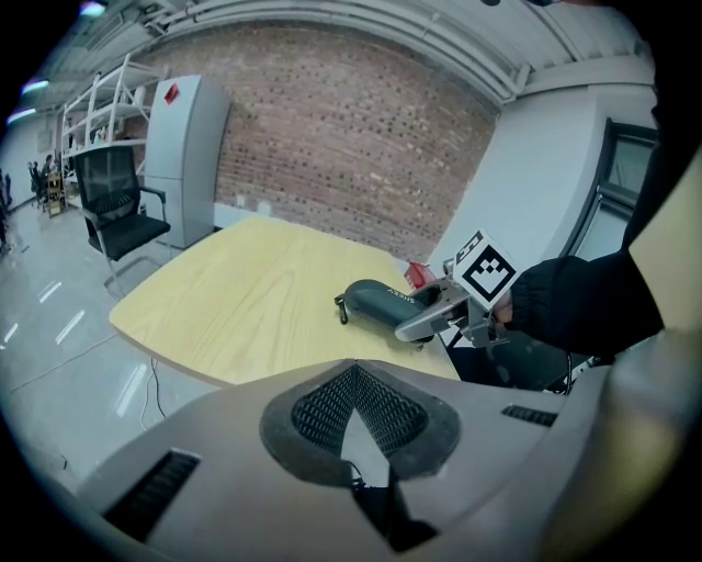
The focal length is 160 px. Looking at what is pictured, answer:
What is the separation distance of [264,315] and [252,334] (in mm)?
40

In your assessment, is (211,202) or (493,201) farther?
(211,202)

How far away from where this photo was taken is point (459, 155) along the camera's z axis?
4.371ft

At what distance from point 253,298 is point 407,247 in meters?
1.90

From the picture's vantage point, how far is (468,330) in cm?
19.0

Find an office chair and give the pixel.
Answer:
(119,208)

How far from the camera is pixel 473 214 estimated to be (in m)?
1.43

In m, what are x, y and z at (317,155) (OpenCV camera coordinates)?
(-0.348, -1.174, 1.342)

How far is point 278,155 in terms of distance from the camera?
1305 mm

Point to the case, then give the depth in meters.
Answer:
[378, 303], 0.253 meters

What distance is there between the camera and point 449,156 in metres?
1.35

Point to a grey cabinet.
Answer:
[187,154]

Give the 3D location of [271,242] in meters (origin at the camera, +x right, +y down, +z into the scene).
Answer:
(-0.236, -0.105, 0.439)

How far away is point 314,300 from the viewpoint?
0.31 metres

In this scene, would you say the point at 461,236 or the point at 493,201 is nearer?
the point at 493,201

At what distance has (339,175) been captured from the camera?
145.8cm

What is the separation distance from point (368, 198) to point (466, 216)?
3.542ft

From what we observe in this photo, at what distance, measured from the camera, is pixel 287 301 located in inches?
11.09

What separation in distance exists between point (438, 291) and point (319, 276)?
255 millimetres

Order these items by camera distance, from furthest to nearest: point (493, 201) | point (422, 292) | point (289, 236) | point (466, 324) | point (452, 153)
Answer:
point (452, 153), point (493, 201), point (289, 236), point (422, 292), point (466, 324)
